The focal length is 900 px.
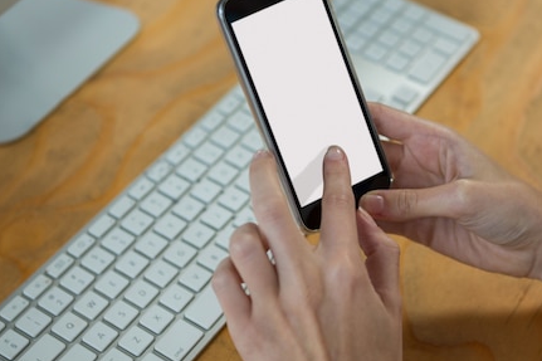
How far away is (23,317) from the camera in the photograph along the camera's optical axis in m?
0.70

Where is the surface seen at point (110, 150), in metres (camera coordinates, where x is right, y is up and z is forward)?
(-0.15, 0.03, 0.84)

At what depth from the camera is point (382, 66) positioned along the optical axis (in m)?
0.86

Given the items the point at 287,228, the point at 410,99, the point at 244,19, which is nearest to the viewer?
the point at 287,228

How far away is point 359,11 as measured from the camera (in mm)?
916

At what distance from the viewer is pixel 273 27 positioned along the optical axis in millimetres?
661

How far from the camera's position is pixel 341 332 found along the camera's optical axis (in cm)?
55

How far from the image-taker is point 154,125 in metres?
0.86

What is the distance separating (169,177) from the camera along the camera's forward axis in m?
0.79

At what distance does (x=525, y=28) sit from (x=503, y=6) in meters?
0.04

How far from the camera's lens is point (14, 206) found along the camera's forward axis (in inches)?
31.7

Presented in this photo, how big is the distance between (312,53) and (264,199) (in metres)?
0.16

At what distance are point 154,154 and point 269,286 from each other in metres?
0.31

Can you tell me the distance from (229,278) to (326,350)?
76 millimetres

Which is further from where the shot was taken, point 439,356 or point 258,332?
point 439,356

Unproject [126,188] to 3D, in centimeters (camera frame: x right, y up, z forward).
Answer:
(-13, -1, 79)

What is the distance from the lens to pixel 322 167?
0.64 m

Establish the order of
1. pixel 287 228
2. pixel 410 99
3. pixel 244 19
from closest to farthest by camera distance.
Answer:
pixel 287 228
pixel 244 19
pixel 410 99

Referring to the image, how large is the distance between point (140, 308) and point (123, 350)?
0.04 metres

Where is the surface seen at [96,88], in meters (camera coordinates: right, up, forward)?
(-0.17, 0.09, 0.90)

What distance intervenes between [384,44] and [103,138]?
285 mm

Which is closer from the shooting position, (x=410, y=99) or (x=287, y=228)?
(x=287, y=228)

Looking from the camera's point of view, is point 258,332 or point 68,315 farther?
point 68,315
